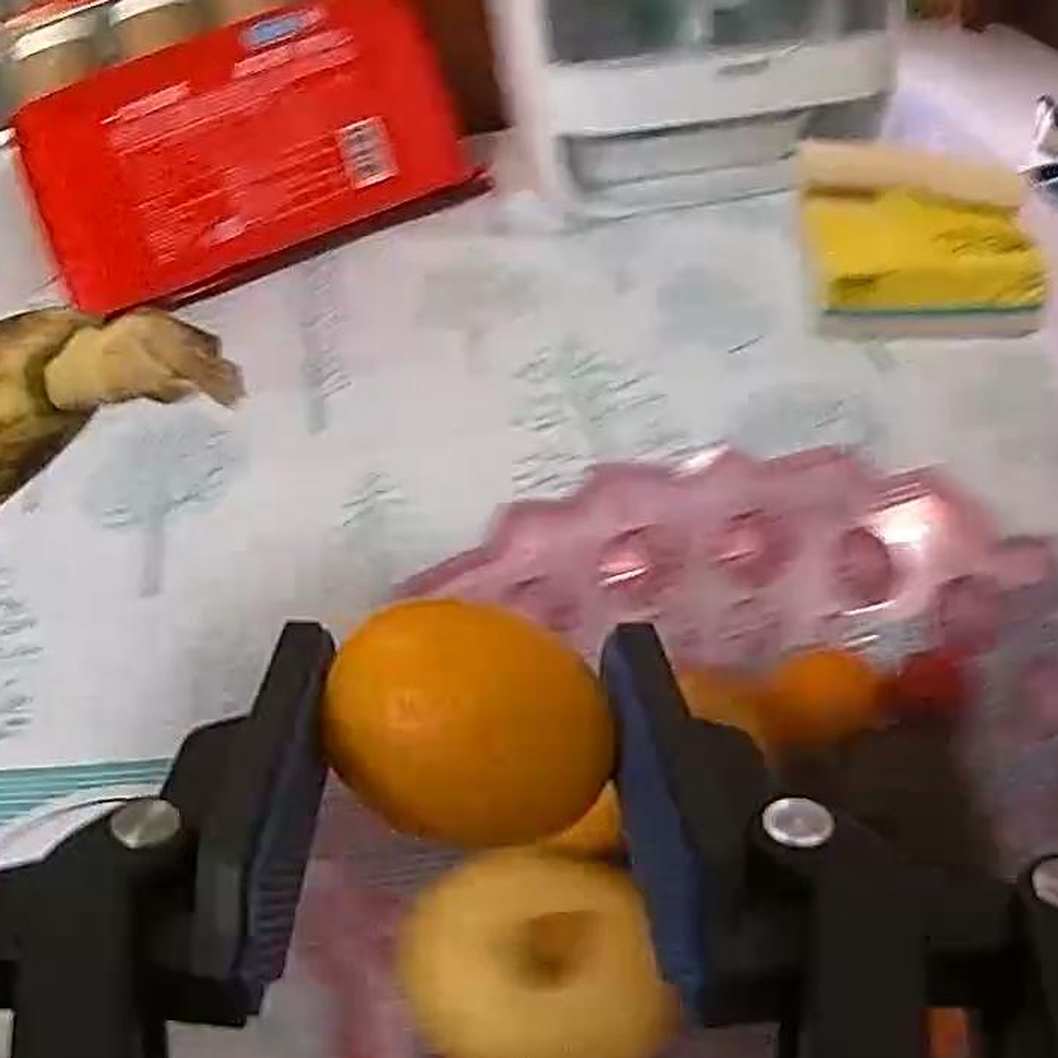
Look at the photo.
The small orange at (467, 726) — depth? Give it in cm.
around 10.0 centimeters

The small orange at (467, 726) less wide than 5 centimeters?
yes

